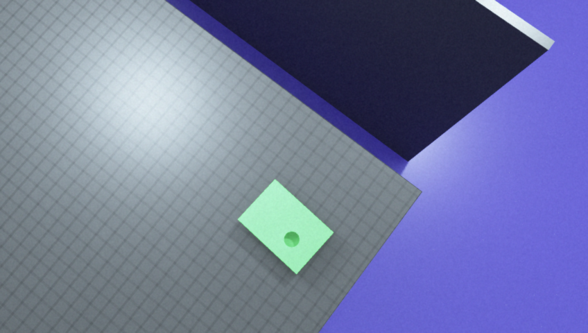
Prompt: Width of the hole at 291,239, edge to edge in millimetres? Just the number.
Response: 29

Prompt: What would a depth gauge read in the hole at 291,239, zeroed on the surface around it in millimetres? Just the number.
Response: 16

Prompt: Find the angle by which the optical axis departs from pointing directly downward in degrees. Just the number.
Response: 10

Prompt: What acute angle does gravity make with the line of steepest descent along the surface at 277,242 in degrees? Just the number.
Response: 90

